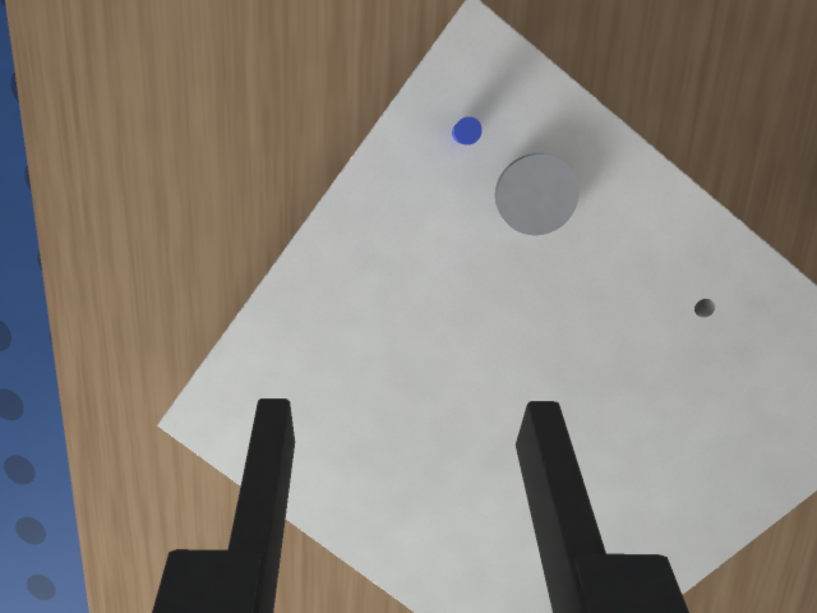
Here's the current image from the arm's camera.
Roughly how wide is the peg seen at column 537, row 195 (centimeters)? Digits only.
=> 2.6
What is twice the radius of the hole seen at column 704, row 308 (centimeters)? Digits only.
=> 0.7
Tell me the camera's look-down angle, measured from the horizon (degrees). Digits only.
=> 73
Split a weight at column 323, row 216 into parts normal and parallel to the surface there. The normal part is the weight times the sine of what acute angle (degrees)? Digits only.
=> 90
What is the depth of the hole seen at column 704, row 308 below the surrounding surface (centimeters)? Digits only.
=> 0.9
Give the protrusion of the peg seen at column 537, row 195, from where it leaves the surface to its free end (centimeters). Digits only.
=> 0.7
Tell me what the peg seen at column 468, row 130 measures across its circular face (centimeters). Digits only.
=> 0.7
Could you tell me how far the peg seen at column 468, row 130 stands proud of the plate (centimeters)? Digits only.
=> 3.9
